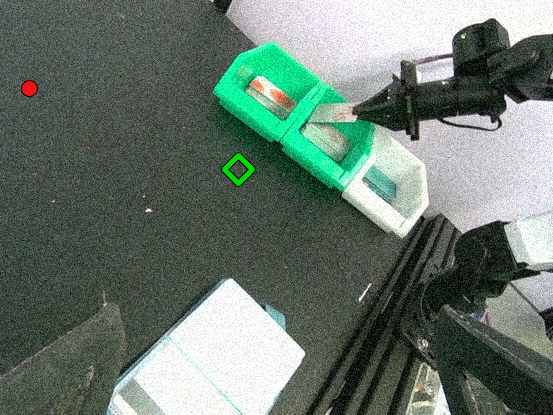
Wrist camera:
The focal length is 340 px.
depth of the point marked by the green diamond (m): 0.45
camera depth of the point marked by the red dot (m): 0.34
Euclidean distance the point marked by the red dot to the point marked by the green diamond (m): 0.24
